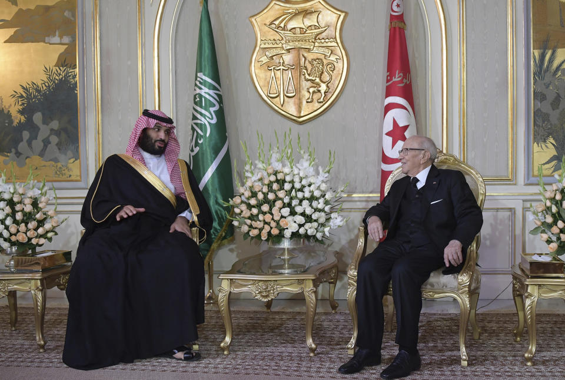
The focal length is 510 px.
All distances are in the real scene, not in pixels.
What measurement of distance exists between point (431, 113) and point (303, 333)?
8.40 feet

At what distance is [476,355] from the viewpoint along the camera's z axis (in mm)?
3426

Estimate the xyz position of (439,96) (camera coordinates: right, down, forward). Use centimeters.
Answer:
(157, -93, 512)

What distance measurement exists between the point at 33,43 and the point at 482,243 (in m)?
5.15

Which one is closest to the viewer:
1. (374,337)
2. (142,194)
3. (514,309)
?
(374,337)

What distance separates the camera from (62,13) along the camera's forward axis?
5.48m

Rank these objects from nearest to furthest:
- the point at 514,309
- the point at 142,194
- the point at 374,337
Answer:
the point at 374,337 → the point at 142,194 → the point at 514,309

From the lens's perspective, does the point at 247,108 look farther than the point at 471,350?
Yes

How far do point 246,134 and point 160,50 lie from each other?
4.13 ft

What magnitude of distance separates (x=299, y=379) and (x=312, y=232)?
42.2 inches

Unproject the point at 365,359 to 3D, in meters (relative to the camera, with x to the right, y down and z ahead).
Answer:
(0.52, 1.05, 3.20)

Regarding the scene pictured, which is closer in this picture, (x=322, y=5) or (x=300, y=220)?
(x=300, y=220)

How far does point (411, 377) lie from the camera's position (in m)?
3.04

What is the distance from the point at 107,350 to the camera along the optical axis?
10.9ft

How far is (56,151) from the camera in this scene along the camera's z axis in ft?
18.0

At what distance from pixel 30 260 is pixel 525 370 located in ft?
11.3

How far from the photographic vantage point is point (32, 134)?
5.53 meters

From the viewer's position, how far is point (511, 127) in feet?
16.5

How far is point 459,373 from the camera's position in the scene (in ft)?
10.1

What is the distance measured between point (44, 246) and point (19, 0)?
267 cm

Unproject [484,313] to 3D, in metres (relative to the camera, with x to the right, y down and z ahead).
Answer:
(1.80, 1.10, 4.57)

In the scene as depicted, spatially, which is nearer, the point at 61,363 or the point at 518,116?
the point at 61,363

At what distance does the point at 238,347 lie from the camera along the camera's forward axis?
366 centimetres
